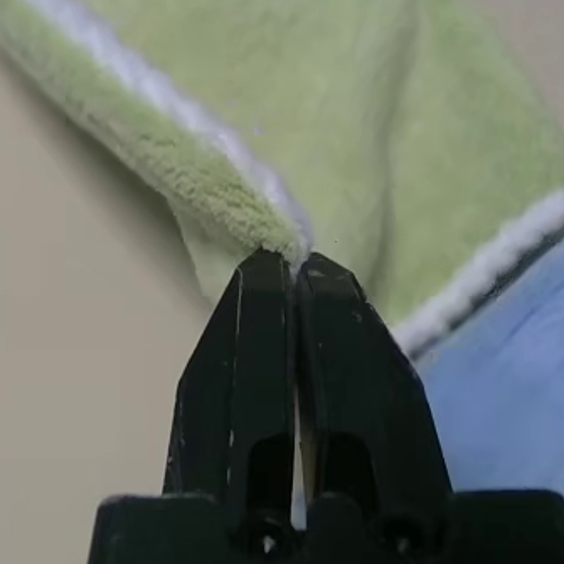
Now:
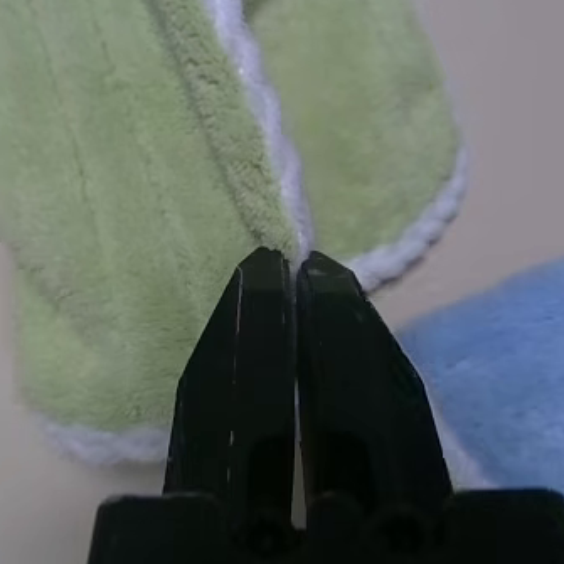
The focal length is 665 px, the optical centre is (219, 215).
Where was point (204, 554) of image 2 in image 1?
on the gripper
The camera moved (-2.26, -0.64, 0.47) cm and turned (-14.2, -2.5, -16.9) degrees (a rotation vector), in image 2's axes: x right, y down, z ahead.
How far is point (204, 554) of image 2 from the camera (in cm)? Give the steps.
Same point in image 1: it moves with the camera, so can't triangulate
Depth ≈ 6.2 cm
